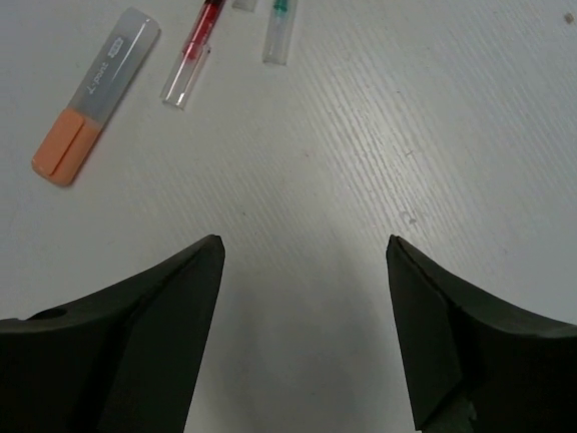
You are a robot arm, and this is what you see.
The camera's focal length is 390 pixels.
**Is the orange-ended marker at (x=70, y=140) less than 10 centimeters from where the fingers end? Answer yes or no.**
no

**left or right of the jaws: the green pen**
left

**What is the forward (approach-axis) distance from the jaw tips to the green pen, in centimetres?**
around 16.2 centimeters

